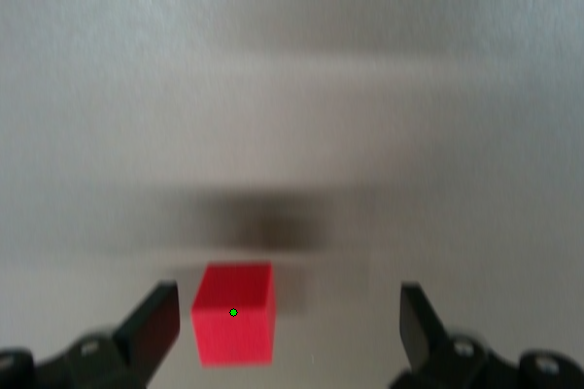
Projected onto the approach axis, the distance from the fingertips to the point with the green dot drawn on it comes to 0.8 cm.
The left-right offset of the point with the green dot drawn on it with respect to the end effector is 2.7 cm left.
